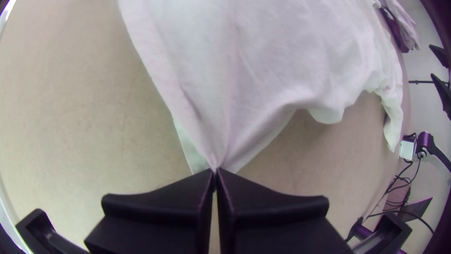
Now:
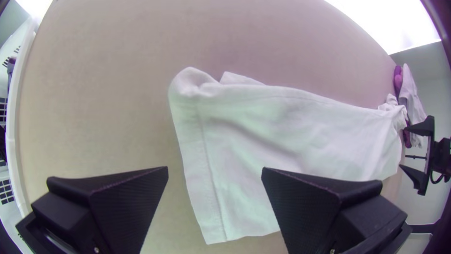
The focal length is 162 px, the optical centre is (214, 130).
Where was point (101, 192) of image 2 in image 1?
on the gripper
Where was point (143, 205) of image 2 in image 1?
on the gripper
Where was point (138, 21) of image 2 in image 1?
out of view
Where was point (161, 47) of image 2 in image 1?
out of view
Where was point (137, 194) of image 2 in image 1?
on the gripper
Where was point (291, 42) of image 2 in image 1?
out of view
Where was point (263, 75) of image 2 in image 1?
out of view
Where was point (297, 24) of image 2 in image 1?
out of view
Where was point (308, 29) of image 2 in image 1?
out of view
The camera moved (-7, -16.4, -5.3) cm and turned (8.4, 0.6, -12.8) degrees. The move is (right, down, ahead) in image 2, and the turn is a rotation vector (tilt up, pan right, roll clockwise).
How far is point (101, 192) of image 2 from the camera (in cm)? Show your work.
Same point in image 1: it moves with the camera, so can't triangulate
Estimated depth: about 4.5 cm
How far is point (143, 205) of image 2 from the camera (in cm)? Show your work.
Same point in image 1: it moves with the camera, so can't triangulate
Estimated depth: about 7.4 cm
